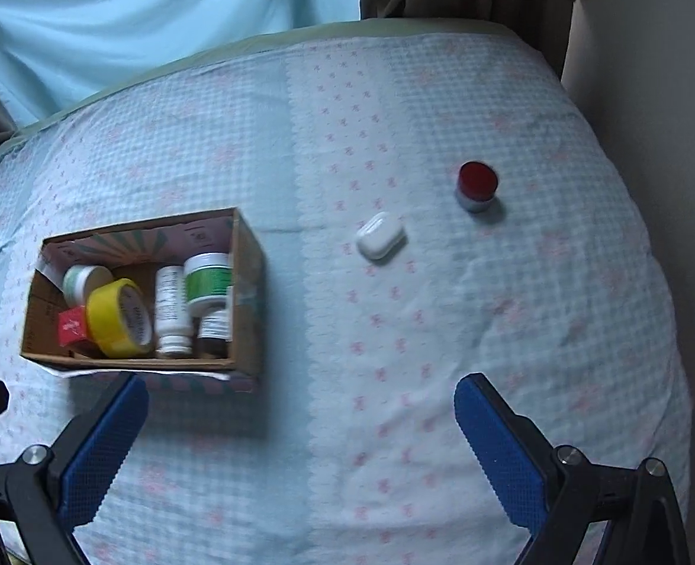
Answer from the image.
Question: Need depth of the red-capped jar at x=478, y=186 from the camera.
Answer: 41.3 cm

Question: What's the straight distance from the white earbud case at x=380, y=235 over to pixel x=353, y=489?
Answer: 28.6 cm

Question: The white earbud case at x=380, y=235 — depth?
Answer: 42.5 cm

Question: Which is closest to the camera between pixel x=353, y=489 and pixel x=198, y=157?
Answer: pixel x=353, y=489

